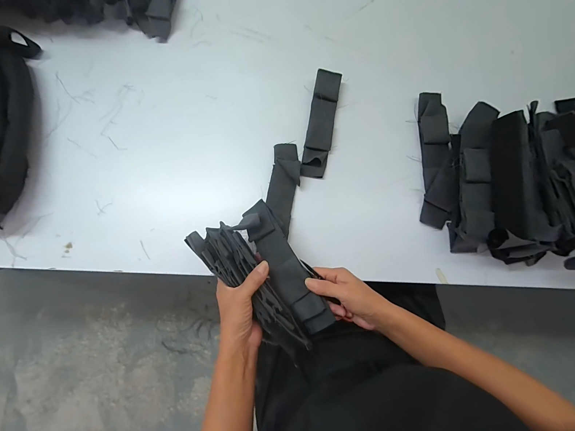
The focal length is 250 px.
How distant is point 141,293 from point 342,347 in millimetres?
1074

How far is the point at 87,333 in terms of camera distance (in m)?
1.170

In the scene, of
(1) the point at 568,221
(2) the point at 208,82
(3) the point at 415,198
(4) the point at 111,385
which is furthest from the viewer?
(4) the point at 111,385

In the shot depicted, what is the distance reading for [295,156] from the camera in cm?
45.6

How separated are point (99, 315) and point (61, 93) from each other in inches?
42.04

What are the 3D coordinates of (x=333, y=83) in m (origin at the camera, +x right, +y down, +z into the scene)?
(0.085, -0.245, 0.469)

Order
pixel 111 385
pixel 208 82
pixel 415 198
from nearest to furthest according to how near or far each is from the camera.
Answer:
pixel 415 198 → pixel 208 82 → pixel 111 385

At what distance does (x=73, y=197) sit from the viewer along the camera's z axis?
450 millimetres

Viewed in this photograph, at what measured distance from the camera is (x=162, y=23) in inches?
19.75

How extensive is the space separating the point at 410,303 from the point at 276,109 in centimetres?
46.6

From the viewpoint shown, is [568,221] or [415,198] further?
[415,198]

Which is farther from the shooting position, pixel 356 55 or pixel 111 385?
pixel 111 385

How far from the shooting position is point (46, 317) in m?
1.167

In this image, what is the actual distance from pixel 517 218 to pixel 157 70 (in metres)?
0.667

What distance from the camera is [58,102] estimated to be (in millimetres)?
488

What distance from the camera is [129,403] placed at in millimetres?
1142

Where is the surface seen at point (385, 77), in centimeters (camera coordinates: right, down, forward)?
(19.0, -26.7, 48.9)

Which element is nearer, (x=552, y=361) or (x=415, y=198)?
(x=415, y=198)

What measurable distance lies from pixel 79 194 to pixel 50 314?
113.6 cm

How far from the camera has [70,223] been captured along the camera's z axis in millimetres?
447

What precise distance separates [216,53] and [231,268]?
43.9cm

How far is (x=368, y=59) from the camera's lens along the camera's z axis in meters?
0.493

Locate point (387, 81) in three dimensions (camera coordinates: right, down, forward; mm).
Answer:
(192, -259, 488)
